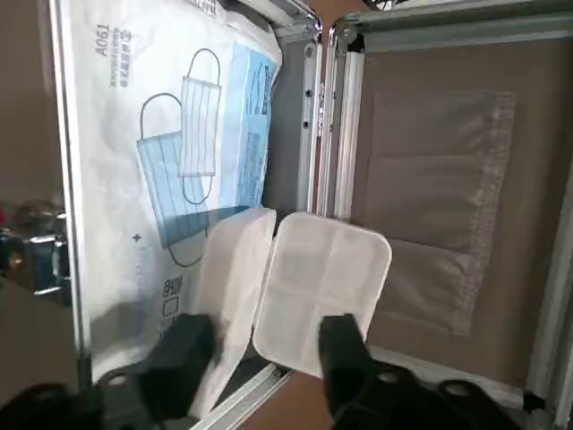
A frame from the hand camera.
Given 16 centimetres, is point (431, 157) nearer the camera than that? (yes/no) no
Does the gap between the lens and point (142, 44) exceed 10 centimetres? (yes/no) yes
Estimate, in the real 3D scene, the distance from point (431, 157) to the mask packet at (169, 169). Round it. 17 centimetres
Tell me if the mask packet at (169, 169) is beyond 30 centimetres from the camera. (yes/no) no
Next: point (124, 211) or point (275, 81), which is closer to the camera? point (124, 211)
How far is point (431, 85) to point (124, 211)? Round it. 20 centimetres
Measure the straight-line distance from point (142, 44) to point (539, 401). Round it. 30 centimetres
hey which is further back, point (85, 15) or point (431, 85) point (431, 85)
